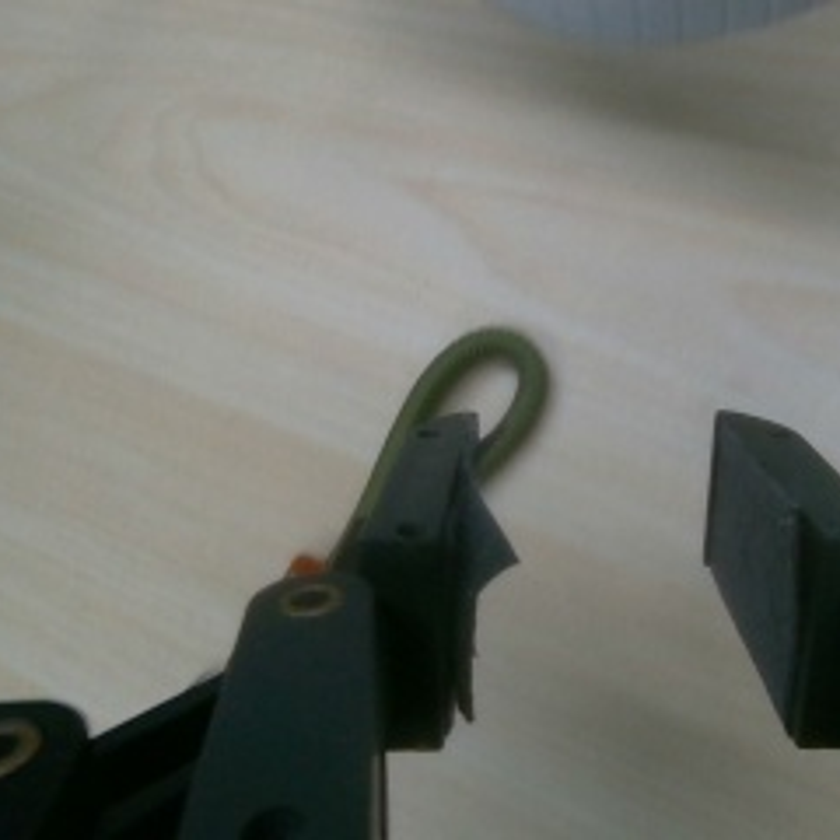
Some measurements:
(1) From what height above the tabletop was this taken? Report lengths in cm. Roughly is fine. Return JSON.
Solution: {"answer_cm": 17}
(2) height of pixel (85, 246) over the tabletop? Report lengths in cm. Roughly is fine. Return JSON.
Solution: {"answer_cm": 0}
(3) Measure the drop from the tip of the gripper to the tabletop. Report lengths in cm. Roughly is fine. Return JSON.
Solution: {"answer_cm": 5}
